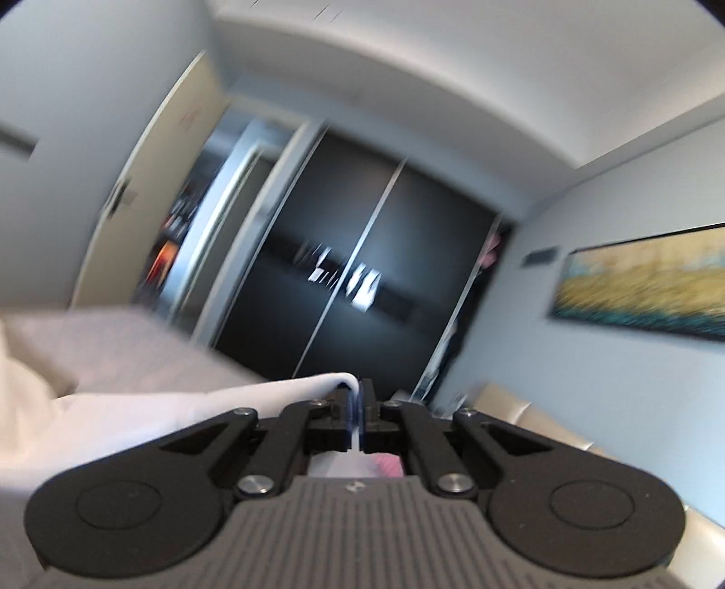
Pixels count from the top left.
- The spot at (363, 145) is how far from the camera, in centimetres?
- 241.8 cm
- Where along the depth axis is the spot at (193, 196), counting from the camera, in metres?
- 3.330 m
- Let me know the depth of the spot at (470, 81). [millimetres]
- 1531 mm
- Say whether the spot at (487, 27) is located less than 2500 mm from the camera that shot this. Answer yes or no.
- Yes
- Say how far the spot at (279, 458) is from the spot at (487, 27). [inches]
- 80.0 in
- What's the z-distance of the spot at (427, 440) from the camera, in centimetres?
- 7.3 cm
